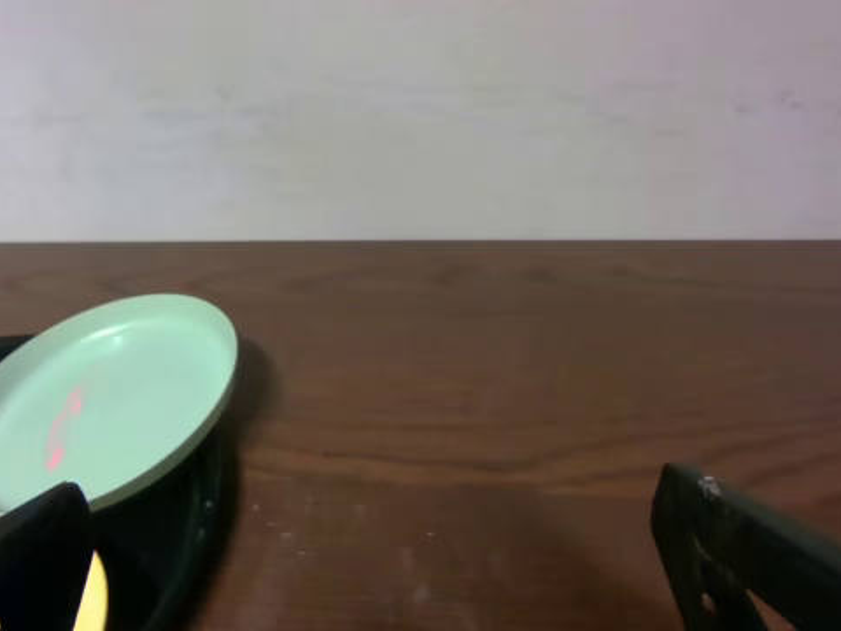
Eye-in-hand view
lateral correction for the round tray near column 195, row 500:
left
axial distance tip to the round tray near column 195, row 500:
16.2 cm
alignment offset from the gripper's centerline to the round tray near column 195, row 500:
left by 8.7 cm, down by 14.6 cm
